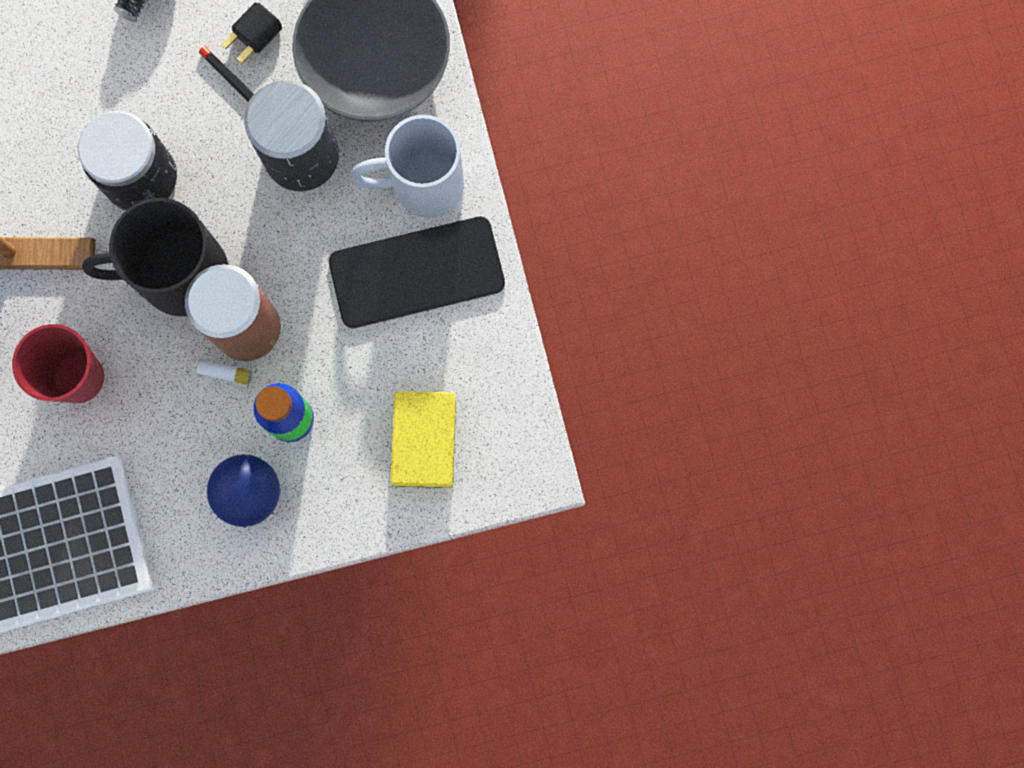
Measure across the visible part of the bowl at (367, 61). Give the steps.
True size ≈ 14.7 cm
Edges: (294, 61), (447, 61)
Size in pixels = 447 − 294 = 153 px
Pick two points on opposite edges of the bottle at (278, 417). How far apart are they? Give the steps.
True size ≈ 4.3 cm
Edges: (266, 430), (300, 396)
Size in pixels = √((300 − 266)² + (430 − 396)²) = 48 px
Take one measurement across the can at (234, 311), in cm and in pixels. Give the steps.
True size ≈ 6.4 cm
Edges: (208, 338), (259, 287)
Size in pixels = √((259 − 208)² + (338 − 287)²) = 72 px
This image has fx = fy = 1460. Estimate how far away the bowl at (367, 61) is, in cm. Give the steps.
Depth = focal length × true size / size in pixels = 1460 × 14.7 / 153 = 140.3 cm
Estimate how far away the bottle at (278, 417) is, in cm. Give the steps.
Depth = focal length × true size / size in pixels = 1460 × 4.3 / 48 = 130.8 cm
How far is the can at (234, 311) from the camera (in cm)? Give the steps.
Depth = focal length × true size / size in pixels = 1460 × 6.4 / 72 = 129.8 cm
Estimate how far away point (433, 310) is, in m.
1.399
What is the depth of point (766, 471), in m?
2.310
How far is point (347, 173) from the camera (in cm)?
142.2
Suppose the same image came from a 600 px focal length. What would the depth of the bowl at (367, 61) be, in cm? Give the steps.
Depth = focal length × true size / size in pixels = 600 × 14.7 / 153 = 57.6 cm
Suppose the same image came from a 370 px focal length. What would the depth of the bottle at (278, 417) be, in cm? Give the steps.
Depth = focal length × true size / size in pixels = 370 × 4.3 / 48 = 33.1 cm
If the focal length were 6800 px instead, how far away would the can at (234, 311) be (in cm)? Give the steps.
Depth = focal length × true size / size in pixels = 6800 × 6.4 / 72 = 604.4 cm
